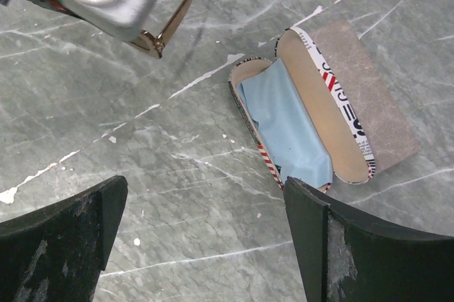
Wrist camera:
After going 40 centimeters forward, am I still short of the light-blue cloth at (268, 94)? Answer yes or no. No
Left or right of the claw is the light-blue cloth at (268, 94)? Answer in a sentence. Relative to my fingers, the light-blue cloth at (268, 94) is on my right.
